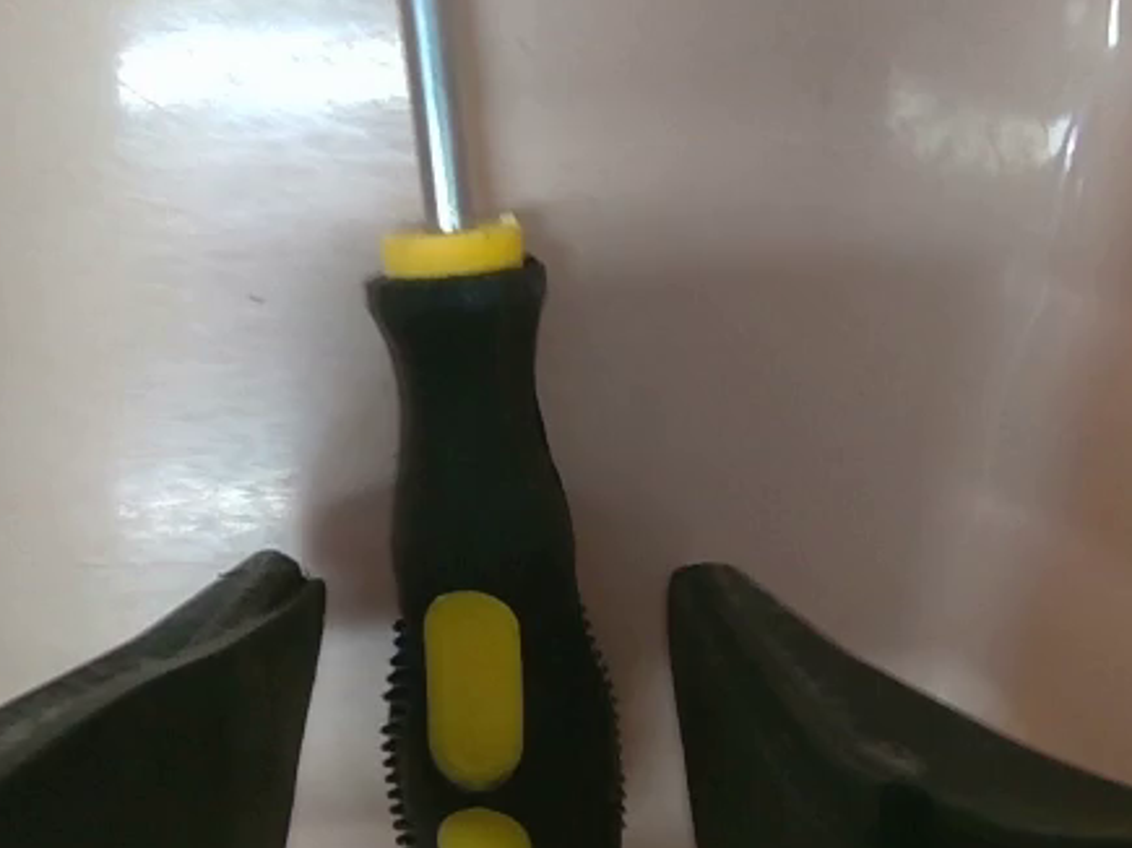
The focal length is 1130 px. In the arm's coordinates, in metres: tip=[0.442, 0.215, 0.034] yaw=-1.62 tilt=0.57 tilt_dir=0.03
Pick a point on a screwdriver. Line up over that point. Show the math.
Screwdriver: pixel (500, 734)
Going straight down, the gripper lands at: (493, 580)
Error right in the image ≈ 0.003 m
Error up in the image ≈ -0.011 m
Image right, in the arm's axes = (cos(yaw), sin(yaw)) = (cos(-1.62), sin(-1.62)) = (-0.049, -0.999)
Image up, in the arm's axes = (-sin(yaw), cos(yaw)) = (0.999, -0.049)
Move = error right · image right + error up · image up = 0.003 · (-0.049, -0.999) + (-0.011) · (0.999, -0.049) = (-0.011, -0.002) m
New position = tip + move = (0.442, 0.215) + (-0.011, -0.002) = (0.431, 0.213) m
Distance to move = √((-0.011)² + (-0.002)²) = 0.011 m
Lined up before the move (within 0.02 m)? 0.011 < 0.02, so yes
